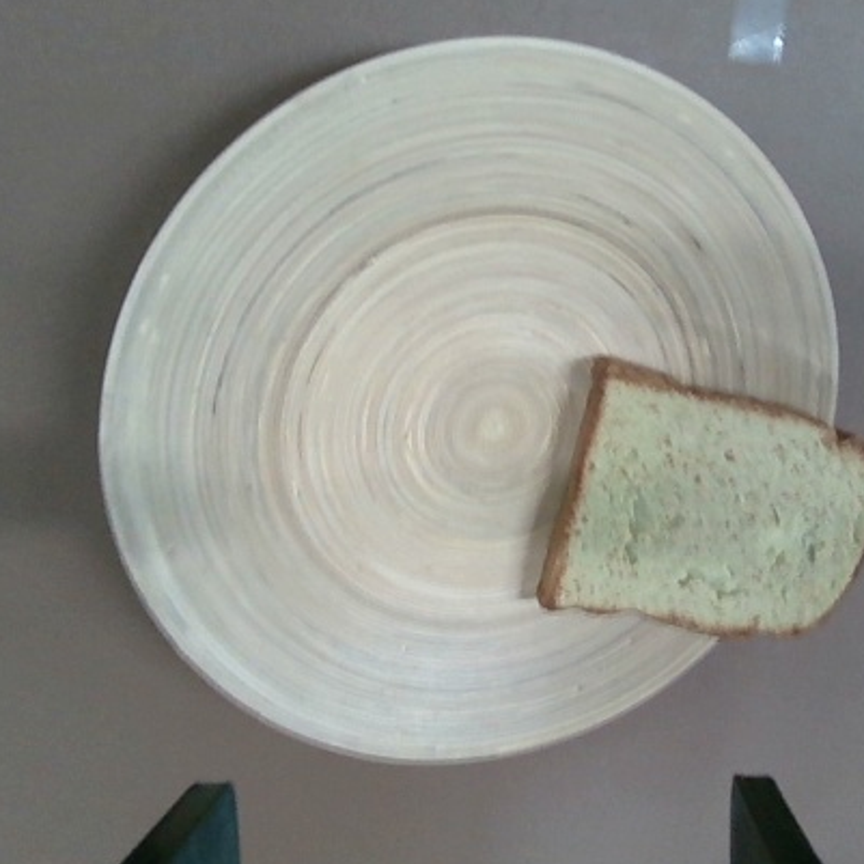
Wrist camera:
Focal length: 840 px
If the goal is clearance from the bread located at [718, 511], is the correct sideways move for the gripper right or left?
Left

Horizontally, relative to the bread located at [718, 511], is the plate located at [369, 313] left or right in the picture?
Left

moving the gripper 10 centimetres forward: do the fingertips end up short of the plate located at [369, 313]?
Yes

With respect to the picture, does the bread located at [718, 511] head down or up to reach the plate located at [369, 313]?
Up

